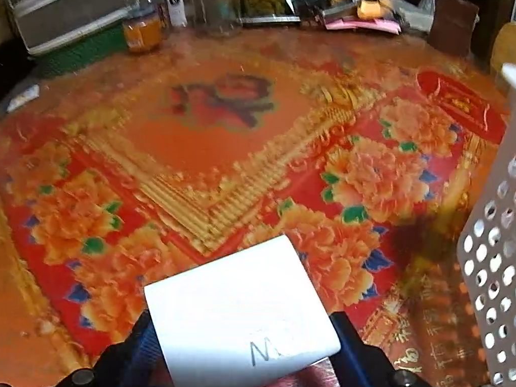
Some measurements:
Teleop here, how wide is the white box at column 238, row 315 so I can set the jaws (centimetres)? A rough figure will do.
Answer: 6 centimetres.
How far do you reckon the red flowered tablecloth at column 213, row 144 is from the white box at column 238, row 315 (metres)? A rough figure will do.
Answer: 0.19 metres.
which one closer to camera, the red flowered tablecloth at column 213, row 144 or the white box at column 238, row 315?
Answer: The white box.
